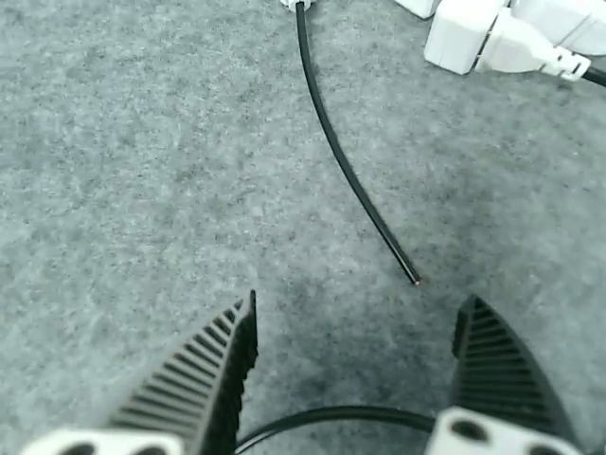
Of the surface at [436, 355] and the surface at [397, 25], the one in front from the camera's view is the surface at [436, 355].
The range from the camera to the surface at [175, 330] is 17.1 cm.
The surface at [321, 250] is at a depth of 17.4 cm.
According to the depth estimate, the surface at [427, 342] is 16.5 cm from the camera.
